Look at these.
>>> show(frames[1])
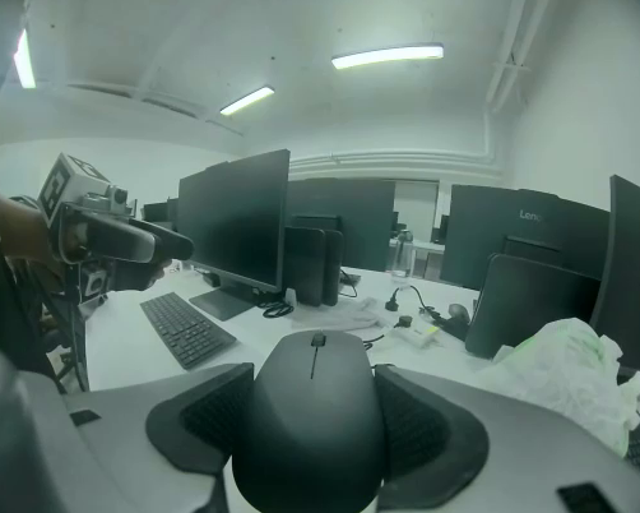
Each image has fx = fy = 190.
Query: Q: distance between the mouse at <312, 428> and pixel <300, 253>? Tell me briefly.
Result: Looks like 0.522 m.
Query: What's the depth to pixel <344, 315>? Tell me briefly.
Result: The camera is 0.562 m from pixel <344, 315>.
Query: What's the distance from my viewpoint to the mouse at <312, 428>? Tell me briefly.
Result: It's roughly 0.054 m from the lens.
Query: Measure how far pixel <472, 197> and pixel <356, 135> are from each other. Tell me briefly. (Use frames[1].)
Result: Somewhere around 3.110 m.
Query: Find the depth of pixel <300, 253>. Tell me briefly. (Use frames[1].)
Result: Looks like 0.568 m.
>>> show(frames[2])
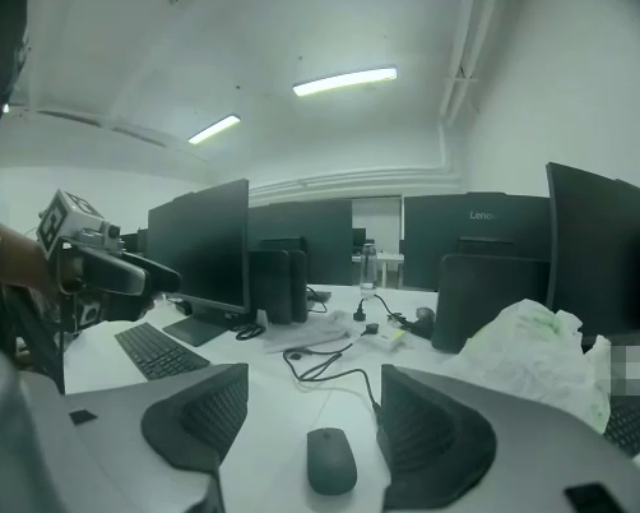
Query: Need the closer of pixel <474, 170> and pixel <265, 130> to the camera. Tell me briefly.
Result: It looks like pixel <474, 170> is nearer.
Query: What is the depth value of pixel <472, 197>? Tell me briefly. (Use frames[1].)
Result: Close to 0.501 m.
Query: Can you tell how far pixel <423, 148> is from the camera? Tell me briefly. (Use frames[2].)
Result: Approximately 2.602 m.
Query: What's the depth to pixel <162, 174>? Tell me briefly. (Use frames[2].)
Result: Depth: 3.116 m.
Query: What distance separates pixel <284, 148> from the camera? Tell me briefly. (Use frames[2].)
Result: Depth: 3.456 m.
